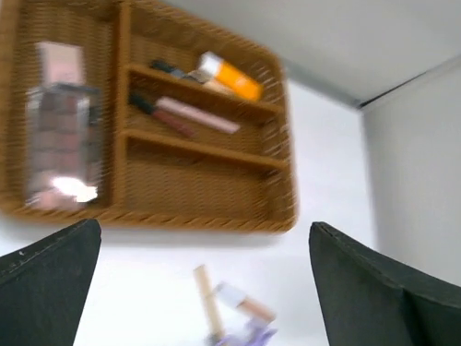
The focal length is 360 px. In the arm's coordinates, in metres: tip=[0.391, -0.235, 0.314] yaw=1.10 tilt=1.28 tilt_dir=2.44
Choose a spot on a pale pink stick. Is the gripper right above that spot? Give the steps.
Pale pink stick: at (169, 104)
Where the gripper would land: (43, 272)
Error right in the picture: about 0.123 m
Error up in the picture: about 0.231 m
Picture right, in the arm's axes = (cos(yaw), sin(yaw)) = (cos(1.10), sin(1.10)) = (0.454, 0.891)
Picture up, in the arm's axes = (-sin(yaw), cos(yaw)) = (-0.891, 0.454)
Move = error right * picture right + error up * picture up = 0.123 * (0.454, 0.891) + 0.231 * (-0.891, 0.454) = (-0.150, 0.214) m
New position = tip + move = (0.391, -0.235) + (-0.150, 0.214) = (0.241, -0.021) m
Length of the move = sqrt((-0.150)^2 + 0.214^2) = 0.261 m
Lined up (within 0.02 m)? 0.261 >= 0.02, so no
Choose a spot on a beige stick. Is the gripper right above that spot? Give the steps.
Beige stick: at (202, 278)
Where the gripper would land: (43, 272)
Error right in the picture: about 0.201 m
Error up in the picture: about 0.005 m
Picture right, in the arm's axes = (cos(yaw), sin(yaw)) = (cos(1.10), sin(1.10)) = (0.454, 0.891)
Picture up, in the arm's axes = (-sin(yaw), cos(yaw)) = (-0.891, 0.454)
Move = error right * picture right + error up * picture up = 0.201 * (0.454, 0.891) + 0.005 * (-0.891, 0.454) = (0.087, 0.181) m
New position = tip + move = (0.391, -0.235) + (0.087, 0.181) = (0.478, -0.054) m
Length of the move = sqrt(0.087^2 + 0.181^2) = 0.201 m
Lined up (within 0.02 m)? 0.201 >= 0.02, so no
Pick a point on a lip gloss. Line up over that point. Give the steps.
Lip gloss: at (136, 100)
Where the gripper would land: (43, 272)
Error right in the picture: about 0.077 m
Error up in the picture: about 0.223 m
Picture right, in the arm's axes = (cos(yaw), sin(yaw)) = (cos(1.10), sin(1.10)) = (0.454, 0.891)
Picture up, in the arm's axes = (-sin(yaw), cos(yaw)) = (-0.891, 0.454)
Move = error right * picture right + error up * picture up = 0.077 * (0.454, 0.891) + 0.223 * (-0.891, 0.454) = (-0.164, 0.170) m
New position = tip + move = (0.391, -0.235) + (-0.164, 0.170) = (0.227, -0.065) m
Length of the move = sqrt((-0.164)^2 + 0.170^2) = 0.236 m
Lined up already (within 0.02 m)? 0.236 >= 0.02, so no
